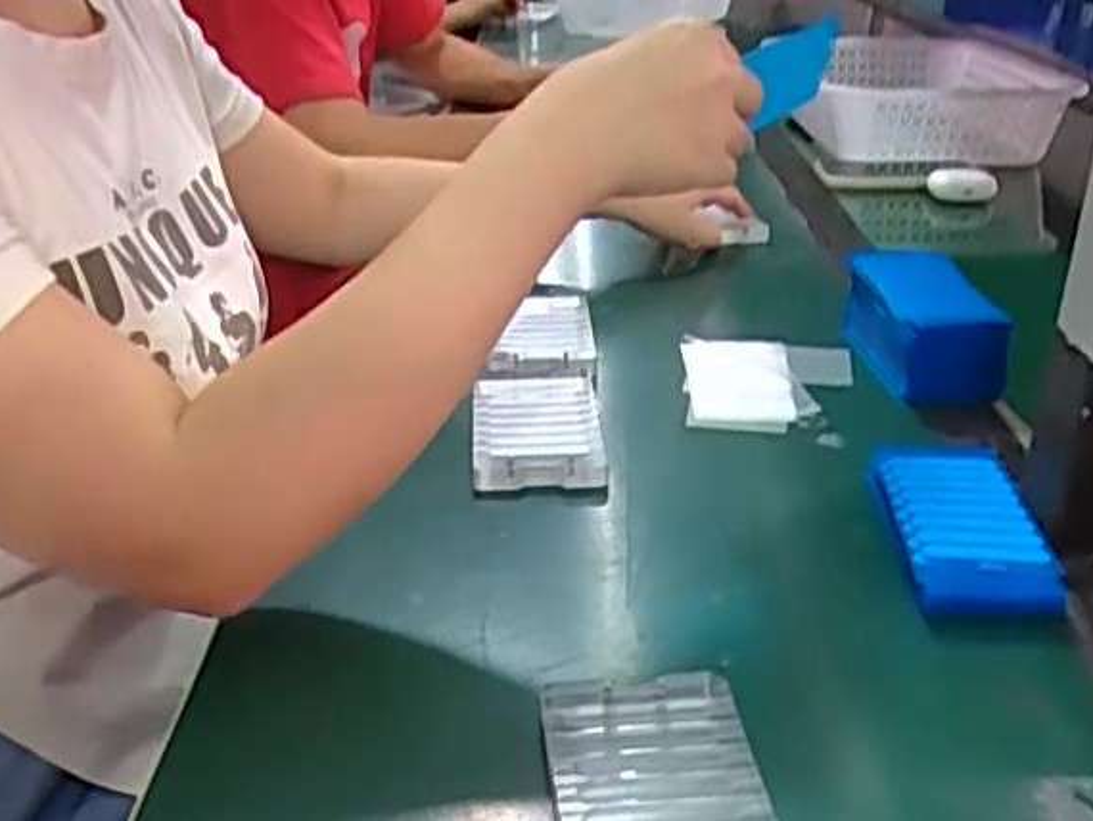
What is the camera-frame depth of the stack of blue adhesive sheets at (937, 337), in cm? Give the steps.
Opposite edges: (841, 328), (1012, 328)
Actual size across the view: about 10.1 cm
Size in the image = 1012 - 841 = 171 px
Focal length: about 1160 px
Depth = focal length * actual size / size in the image = 1160 * 10.1 / 171 = 68.5 cm
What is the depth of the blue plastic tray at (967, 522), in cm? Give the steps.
Opposite edges: (873, 454), (1065, 613)
Actual size across the view: about 11.1 cm
Size in the image = sqrt((1065 - 873)^2 + (613 - 454)^2) = 249 px
Depth = focal length * actual size / size in the image = 1160 * 11.1 / 249 = 51.7 cm
